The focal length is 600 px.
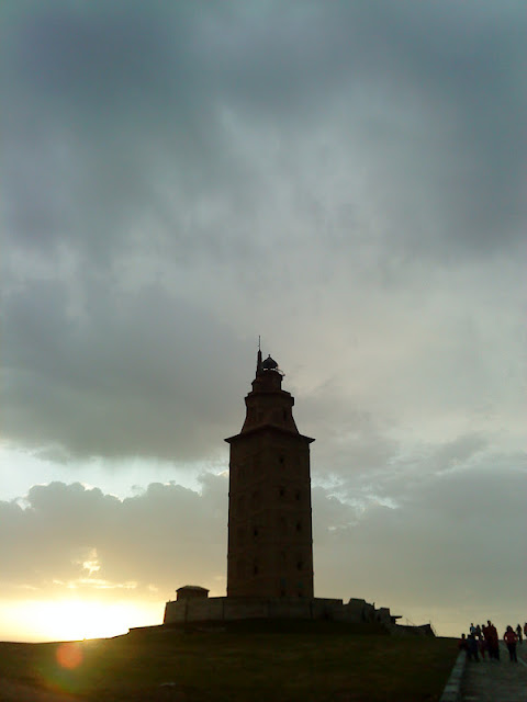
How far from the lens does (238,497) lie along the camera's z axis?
67.6m

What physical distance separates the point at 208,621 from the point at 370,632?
46.7 ft

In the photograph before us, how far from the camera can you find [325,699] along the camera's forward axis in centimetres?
1675

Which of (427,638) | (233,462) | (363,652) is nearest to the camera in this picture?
(363,652)

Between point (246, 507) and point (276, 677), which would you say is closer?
point (276, 677)

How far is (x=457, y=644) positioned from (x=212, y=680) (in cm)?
2588

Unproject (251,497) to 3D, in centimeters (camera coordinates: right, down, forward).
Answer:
(-126, 1600, 6562)

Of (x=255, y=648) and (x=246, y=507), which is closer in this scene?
(x=255, y=648)

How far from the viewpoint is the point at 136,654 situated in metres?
31.2

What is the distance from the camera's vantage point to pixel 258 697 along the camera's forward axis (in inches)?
684

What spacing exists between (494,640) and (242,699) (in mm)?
16250

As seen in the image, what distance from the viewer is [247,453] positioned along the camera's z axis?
226 ft

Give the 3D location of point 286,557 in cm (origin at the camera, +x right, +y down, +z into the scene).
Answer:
(232, 2134, 6197)

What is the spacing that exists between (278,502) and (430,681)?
148 feet

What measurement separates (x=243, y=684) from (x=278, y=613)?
1400 inches

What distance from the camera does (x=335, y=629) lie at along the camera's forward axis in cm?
5009

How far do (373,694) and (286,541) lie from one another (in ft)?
153

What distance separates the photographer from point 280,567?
61156mm

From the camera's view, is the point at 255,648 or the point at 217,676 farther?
the point at 255,648

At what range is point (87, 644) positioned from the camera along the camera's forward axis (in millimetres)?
39469

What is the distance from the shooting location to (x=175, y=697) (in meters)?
17.3

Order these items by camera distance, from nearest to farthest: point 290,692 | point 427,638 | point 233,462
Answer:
point 290,692 → point 427,638 → point 233,462

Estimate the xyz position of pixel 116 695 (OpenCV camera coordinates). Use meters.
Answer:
(-4.27, 10.06, 17.52)
